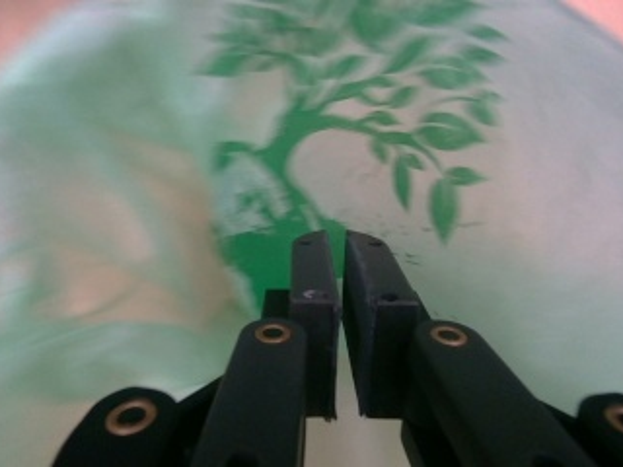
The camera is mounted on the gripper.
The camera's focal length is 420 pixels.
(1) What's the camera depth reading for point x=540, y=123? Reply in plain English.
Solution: Point x=540, y=123 sits about 25.8 cm away.
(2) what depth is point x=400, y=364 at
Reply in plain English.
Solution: Depth: 8.4 cm.
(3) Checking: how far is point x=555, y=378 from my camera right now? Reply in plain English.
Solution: Roughly 22.7 cm from the viewpoint.
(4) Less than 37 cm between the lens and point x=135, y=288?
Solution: yes
